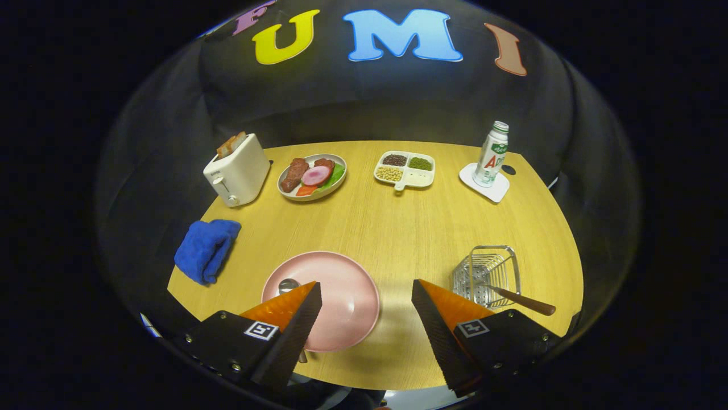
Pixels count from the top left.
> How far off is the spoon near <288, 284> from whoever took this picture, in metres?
In camera coordinates, the spoon near <288, 284> has a depth of 0.281 metres.
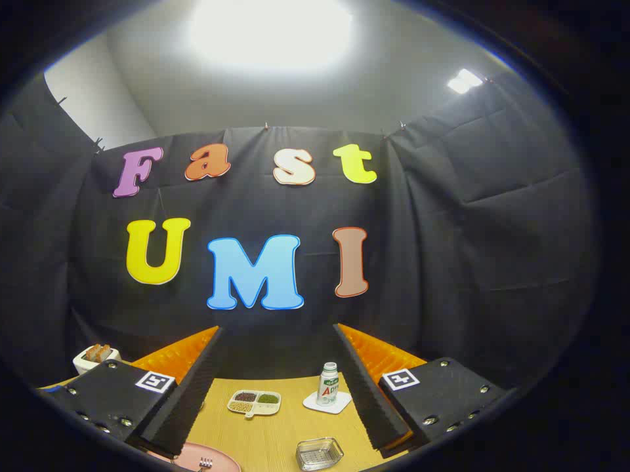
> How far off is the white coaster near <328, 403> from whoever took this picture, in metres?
In camera coordinates, the white coaster near <328, 403> has a depth of 0.431 metres.
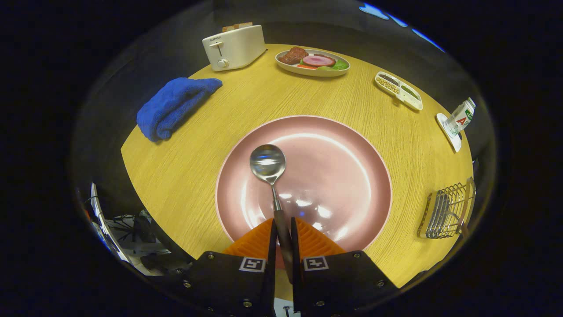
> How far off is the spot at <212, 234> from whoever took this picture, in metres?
In camera coordinates, the spot at <212, 234> has a depth of 0.153 metres.
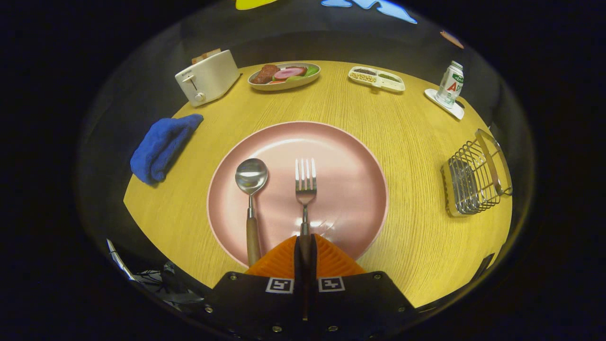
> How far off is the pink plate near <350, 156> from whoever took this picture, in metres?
In camera coordinates, the pink plate near <350, 156> has a depth of 0.184 metres.
